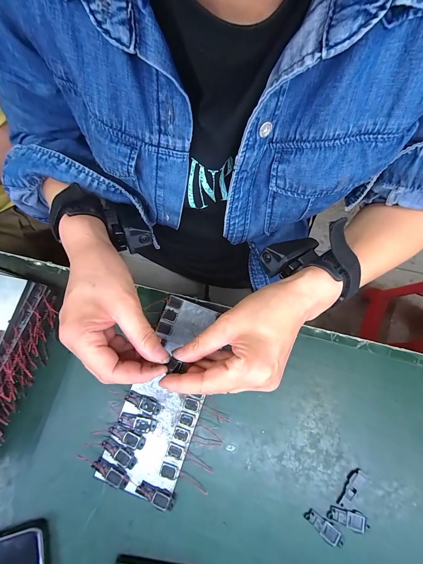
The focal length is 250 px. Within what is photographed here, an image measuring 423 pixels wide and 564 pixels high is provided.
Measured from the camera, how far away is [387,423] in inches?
10.95

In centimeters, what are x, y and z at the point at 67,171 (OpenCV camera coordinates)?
(-14.4, -11.1, 24.8)

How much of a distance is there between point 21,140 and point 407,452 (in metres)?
0.55

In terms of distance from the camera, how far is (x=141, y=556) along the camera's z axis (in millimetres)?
239

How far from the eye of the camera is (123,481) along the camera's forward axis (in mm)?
249

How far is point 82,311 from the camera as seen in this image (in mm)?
190

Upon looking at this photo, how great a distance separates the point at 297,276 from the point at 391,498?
252 mm

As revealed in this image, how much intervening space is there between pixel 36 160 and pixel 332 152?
0.28m

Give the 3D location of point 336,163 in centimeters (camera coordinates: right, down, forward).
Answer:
(10.2, -9.7, 20.2)

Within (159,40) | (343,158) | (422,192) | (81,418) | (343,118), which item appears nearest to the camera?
(159,40)

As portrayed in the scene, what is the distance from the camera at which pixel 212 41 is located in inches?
5.54

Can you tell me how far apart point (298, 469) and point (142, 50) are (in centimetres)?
38.4

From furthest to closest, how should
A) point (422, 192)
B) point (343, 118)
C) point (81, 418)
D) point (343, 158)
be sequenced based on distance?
point (81, 418)
point (422, 192)
point (343, 158)
point (343, 118)

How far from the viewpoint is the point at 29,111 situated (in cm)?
24.5

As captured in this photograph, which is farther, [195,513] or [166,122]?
[195,513]

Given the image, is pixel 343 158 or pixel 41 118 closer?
pixel 343 158

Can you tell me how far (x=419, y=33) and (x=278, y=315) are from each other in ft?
0.64

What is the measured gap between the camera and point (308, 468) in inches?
10.26

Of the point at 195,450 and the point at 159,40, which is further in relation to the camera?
the point at 195,450

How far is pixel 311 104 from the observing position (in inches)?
6.93

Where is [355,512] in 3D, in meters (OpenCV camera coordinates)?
(0.144, 0.232, 0.249)

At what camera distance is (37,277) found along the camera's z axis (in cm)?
30.5

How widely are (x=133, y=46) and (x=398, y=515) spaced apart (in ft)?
1.49
